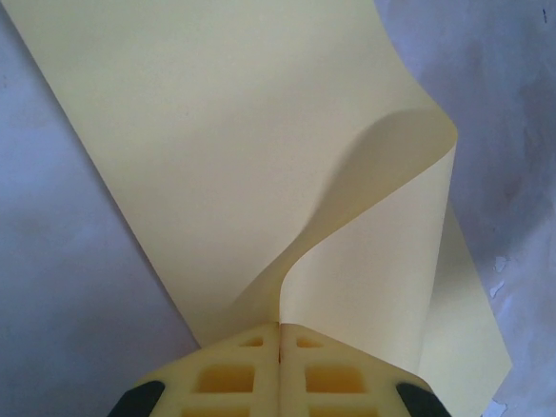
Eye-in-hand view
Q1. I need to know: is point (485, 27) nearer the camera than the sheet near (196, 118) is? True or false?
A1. false

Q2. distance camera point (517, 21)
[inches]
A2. Roughly 6.4 in.

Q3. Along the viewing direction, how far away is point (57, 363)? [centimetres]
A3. Around 7.3 cm.

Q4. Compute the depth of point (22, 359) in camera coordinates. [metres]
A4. Roughly 0.070 m from the viewpoint.

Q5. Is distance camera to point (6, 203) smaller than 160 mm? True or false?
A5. true

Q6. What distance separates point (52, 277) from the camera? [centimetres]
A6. It's roughly 7.3 cm from the lens.

